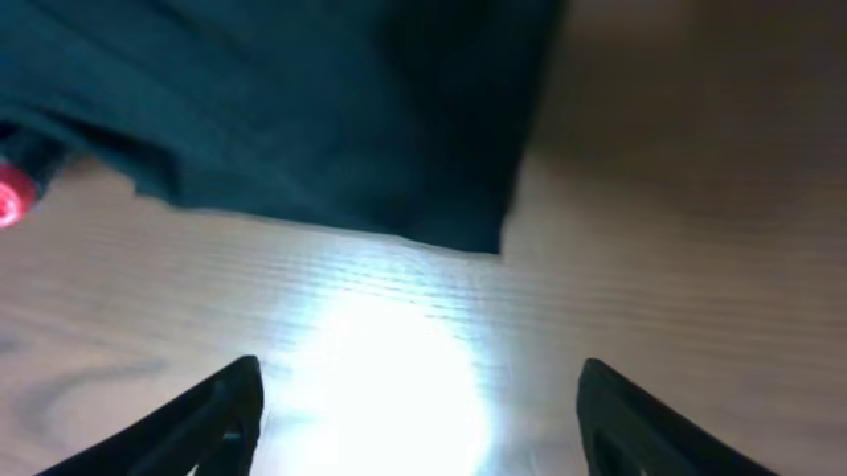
Compute the x-y correction (end-effector frame, no approach) needed to point the gripper at the black fabric seen at [331, 113]. A rough figure will do. Answer in a sentence.
In the wrist camera view, aligning the jaws with the black fabric seen at [331, 113] takes a move of 3 cm to the left and 5 cm up.
4 cm forward along the gripper axis — would that still leave it short of the black fabric seen at [331, 113]?
yes
